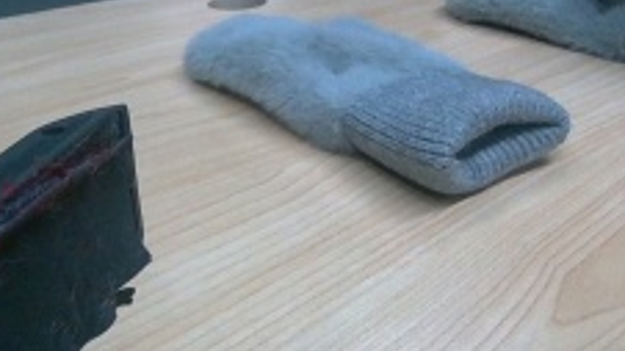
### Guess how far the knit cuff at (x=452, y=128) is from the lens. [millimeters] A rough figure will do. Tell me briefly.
About 236 millimeters.

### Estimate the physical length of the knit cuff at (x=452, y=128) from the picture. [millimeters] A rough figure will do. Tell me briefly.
96 millimeters end to end.

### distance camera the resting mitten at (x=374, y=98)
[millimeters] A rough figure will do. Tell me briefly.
Estimated at 262 millimeters.

